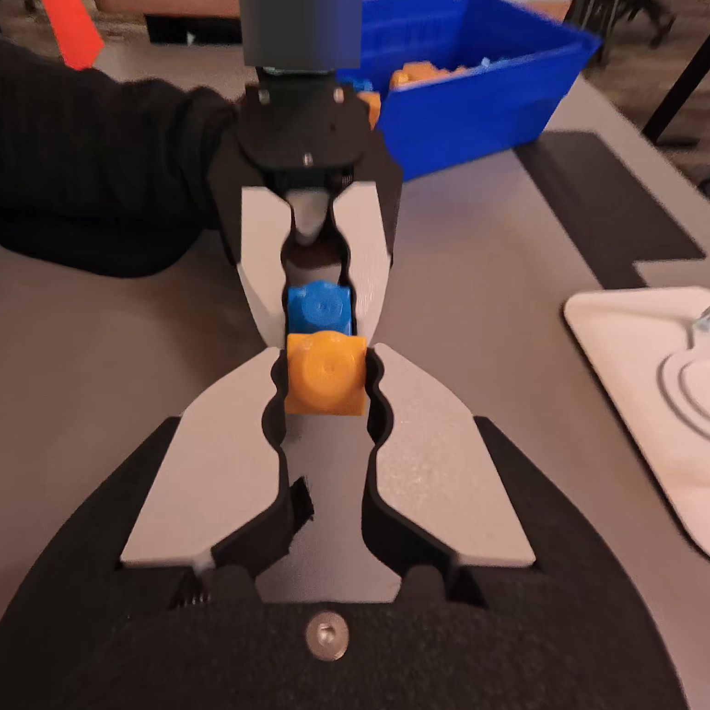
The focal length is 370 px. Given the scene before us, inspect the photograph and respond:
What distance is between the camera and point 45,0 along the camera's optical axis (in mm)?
1580

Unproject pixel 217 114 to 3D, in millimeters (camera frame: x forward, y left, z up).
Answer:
(270, 101, 172)

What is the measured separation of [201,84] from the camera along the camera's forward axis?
0.530m

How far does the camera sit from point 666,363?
1.036 feet

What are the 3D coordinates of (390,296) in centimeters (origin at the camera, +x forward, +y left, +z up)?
(33.8, -2.9, 5.1)

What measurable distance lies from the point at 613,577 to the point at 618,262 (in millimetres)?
419

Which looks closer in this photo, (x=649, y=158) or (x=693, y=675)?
(x=693, y=675)

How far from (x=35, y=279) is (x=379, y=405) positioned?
1.169 ft

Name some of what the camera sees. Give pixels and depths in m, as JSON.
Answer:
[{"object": "orange block", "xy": [325, 376], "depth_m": 0.123}, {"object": "orange cone", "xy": [62, 5], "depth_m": 1.611}, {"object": "blue block", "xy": [318, 311], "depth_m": 0.167}]

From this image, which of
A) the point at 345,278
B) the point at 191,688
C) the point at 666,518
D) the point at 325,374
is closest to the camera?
the point at 191,688

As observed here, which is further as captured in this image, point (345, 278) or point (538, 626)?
point (345, 278)

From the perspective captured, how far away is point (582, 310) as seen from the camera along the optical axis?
34.7 centimetres

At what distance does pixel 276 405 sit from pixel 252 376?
0.045 feet

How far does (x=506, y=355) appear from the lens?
31.4cm

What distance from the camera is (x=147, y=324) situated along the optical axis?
0.951ft

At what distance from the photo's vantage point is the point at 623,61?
284.3cm

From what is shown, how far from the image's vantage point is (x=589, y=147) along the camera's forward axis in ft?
1.730

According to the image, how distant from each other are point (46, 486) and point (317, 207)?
0.239 metres
